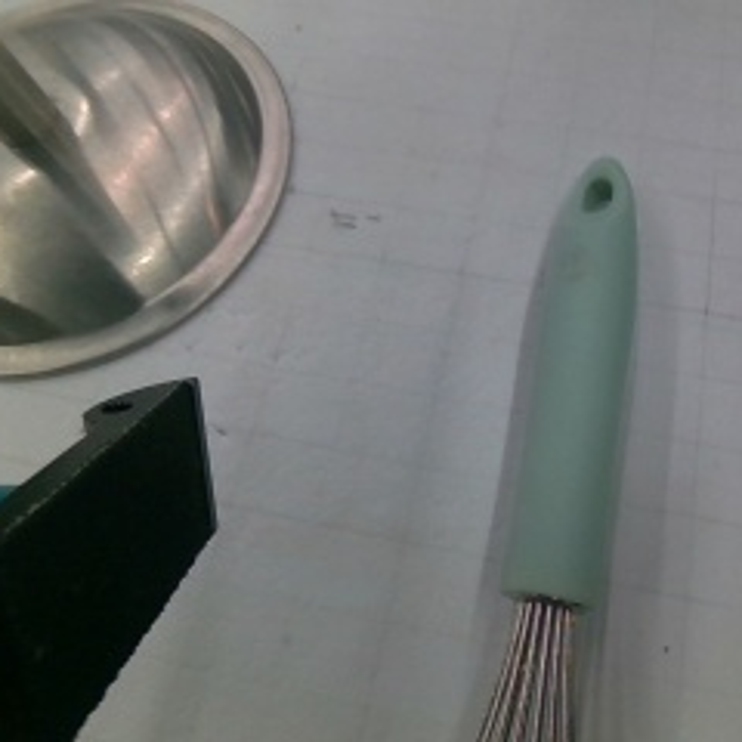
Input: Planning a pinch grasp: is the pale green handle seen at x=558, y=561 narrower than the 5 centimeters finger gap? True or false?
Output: True
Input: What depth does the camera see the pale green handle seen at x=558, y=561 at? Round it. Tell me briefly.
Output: Approximately 14 centimeters.
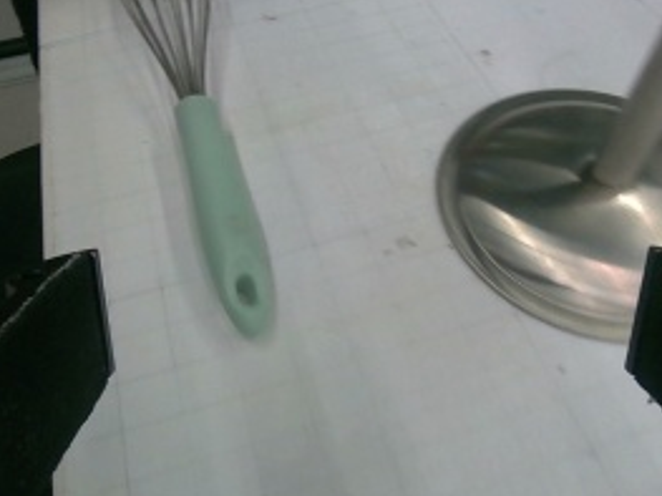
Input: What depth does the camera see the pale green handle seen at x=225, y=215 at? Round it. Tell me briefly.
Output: Approximately 24 centimeters.
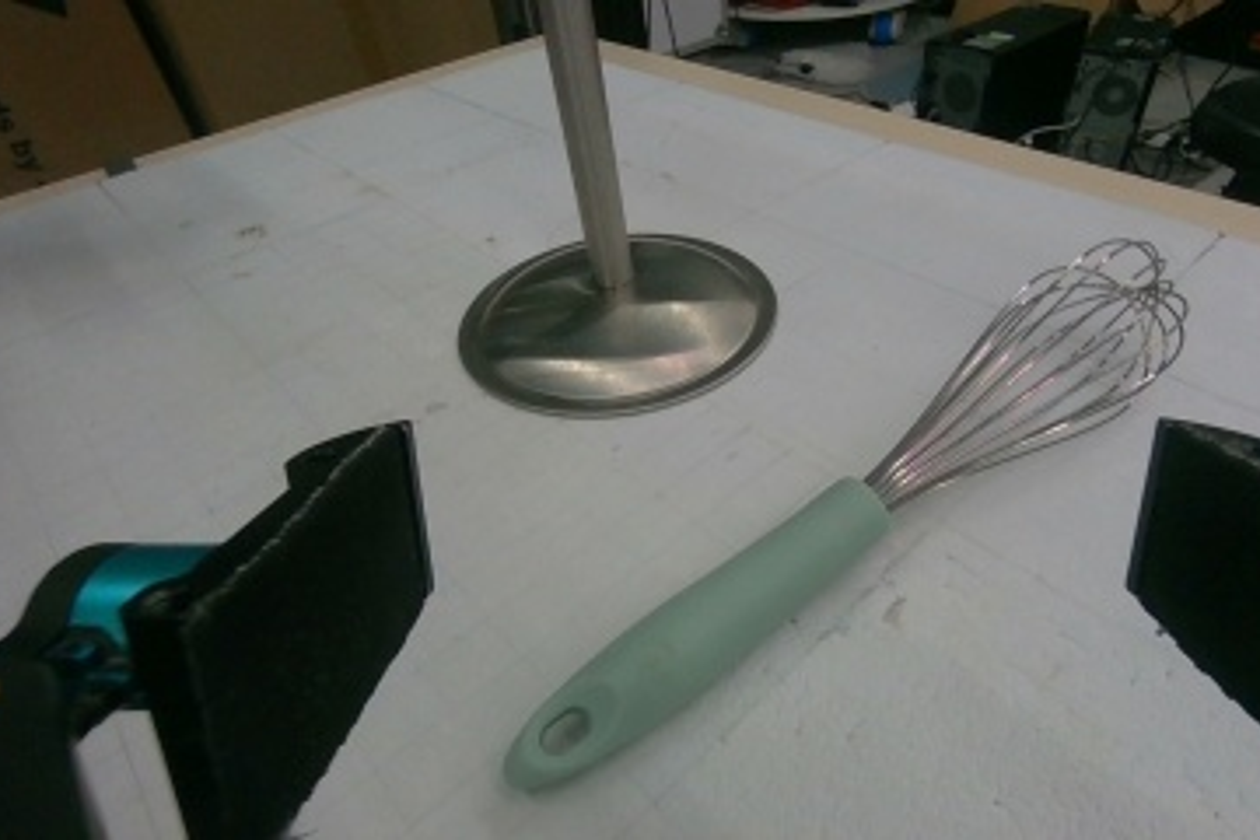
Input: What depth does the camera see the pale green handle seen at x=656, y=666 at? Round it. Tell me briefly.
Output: Approximately 20 centimeters.
